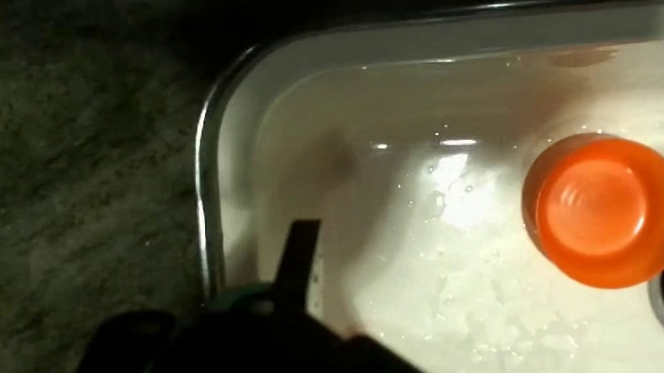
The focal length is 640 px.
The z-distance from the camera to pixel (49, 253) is 382 mm.
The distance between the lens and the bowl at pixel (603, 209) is 524 mm.
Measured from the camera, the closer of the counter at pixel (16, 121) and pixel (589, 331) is the counter at pixel (16, 121).
